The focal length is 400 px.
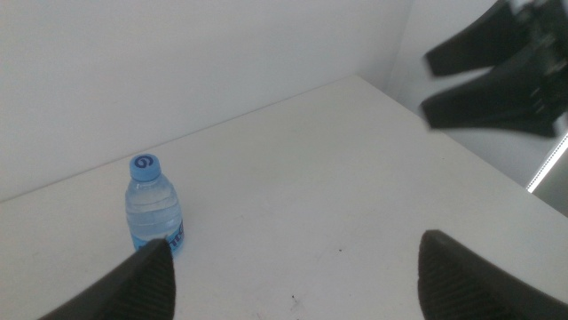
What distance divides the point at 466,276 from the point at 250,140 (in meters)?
0.670

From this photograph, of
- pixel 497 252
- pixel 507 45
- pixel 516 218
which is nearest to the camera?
pixel 507 45

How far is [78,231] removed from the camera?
0.577 meters

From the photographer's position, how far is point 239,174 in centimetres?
68.4

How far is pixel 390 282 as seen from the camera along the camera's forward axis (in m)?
0.550

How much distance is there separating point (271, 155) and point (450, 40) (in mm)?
454

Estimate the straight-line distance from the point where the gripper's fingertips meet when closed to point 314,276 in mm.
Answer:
449

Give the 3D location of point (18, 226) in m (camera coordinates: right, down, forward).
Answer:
(-0.378, 0.094, 0.574)

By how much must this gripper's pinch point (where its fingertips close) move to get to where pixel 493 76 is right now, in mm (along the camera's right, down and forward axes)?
(111, -77, 103)

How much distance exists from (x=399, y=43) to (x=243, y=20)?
478 millimetres

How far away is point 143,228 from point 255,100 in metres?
0.388

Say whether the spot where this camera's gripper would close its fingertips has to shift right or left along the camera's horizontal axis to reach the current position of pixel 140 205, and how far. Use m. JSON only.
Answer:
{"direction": "left", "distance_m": 0.170}

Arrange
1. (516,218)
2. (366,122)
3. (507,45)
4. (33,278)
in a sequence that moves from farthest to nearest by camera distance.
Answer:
(366,122), (516,218), (33,278), (507,45)

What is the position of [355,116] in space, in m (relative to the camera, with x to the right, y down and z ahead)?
(0.146, -0.088, 0.818)

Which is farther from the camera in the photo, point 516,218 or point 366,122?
point 366,122

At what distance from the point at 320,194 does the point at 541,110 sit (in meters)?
0.466

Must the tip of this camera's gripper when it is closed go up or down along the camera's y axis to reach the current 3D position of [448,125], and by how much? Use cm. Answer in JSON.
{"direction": "up", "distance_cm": 5.2}

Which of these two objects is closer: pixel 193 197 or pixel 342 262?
pixel 342 262

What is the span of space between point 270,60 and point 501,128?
57.8cm

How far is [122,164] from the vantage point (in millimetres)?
681

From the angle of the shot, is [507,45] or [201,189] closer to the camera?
[507,45]

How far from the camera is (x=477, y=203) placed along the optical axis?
0.670 metres

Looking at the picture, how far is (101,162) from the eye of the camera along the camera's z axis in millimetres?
668

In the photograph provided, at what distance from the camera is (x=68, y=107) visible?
57.2 centimetres

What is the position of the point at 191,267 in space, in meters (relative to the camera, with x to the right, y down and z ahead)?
(-0.126, 0.146, 0.550)

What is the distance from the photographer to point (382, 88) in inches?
42.03

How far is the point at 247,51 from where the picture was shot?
2.327ft
